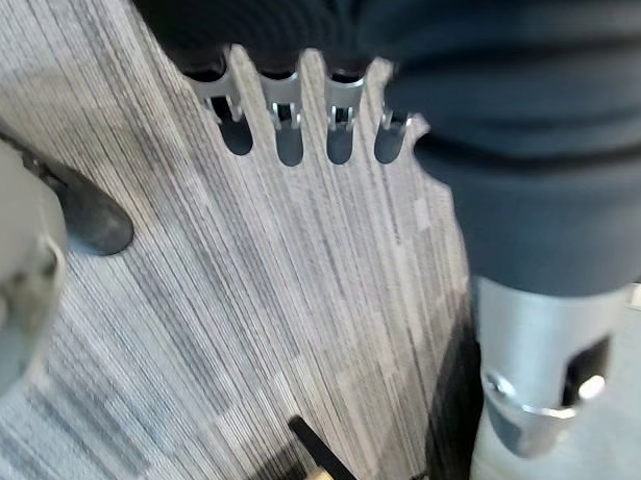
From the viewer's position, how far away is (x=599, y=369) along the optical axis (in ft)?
0.221

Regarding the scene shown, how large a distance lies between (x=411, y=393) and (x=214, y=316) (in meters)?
0.554

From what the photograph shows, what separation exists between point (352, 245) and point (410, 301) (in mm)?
228

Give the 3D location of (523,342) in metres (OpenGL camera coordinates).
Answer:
(0.044, -0.022, -0.069)

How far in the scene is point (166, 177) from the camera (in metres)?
0.428

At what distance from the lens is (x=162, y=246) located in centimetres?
43.2

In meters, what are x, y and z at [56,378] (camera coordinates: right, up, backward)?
(-0.312, -0.164, -0.377)

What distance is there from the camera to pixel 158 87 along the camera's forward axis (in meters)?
0.412

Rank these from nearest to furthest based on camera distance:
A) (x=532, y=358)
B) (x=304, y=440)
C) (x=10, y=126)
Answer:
(x=532, y=358), (x=10, y=126), (x=304, y=440)

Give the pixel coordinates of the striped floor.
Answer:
(254, 305)

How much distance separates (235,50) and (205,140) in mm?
125

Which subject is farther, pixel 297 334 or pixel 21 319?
pixel 297 334

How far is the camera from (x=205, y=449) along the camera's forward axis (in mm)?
483

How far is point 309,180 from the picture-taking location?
1.786 ft

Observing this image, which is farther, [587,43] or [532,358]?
[532,358]

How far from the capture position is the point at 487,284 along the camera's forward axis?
0.070m

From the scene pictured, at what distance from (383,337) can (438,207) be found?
1.050 ft

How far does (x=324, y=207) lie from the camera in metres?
0.568
